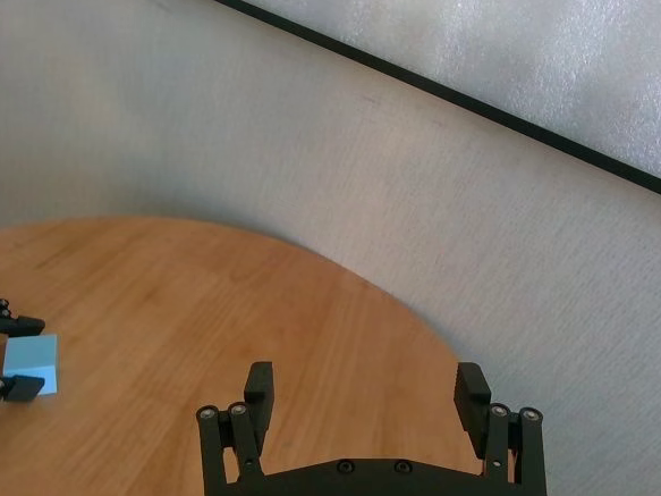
What is the depth value of the spot at (191, 480)? Report lengths in centimeters. Just the number.
=> 30.1
Which one is more distant from the lens: the spot at (523, 223) or the spot at (269, 251)?
=> spot at (269, 251)
For this image, determine the depth of the spot at (388, 51). Report lengths in centimeters. Just the number.
=> 43.4
Tell me how far it is between the spot at (525, 158) and the spot at (523, 223). Report lengths in centimeters. Just the number.
=> 6.6
